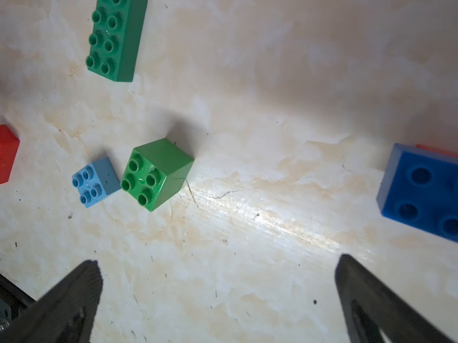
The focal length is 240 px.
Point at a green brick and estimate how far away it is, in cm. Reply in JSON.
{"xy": [121, 7], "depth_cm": 17.9}
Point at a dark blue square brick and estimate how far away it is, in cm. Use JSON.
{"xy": [434, 188], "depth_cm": 10.7}
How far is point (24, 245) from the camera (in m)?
0.311
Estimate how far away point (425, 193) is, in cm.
10.9
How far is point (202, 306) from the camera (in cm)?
21.6
